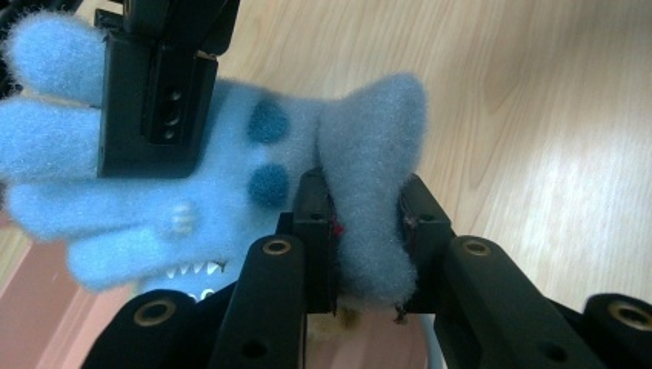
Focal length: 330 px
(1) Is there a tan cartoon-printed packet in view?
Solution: No.
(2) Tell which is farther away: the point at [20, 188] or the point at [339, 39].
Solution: My answer is the point at [339, 39].
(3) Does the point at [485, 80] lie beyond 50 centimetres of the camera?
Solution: No.
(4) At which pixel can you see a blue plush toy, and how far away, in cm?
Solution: [232, 176], 11.1 centimetres
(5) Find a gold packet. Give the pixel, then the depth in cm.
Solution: I can't find the gold packet in this picture.
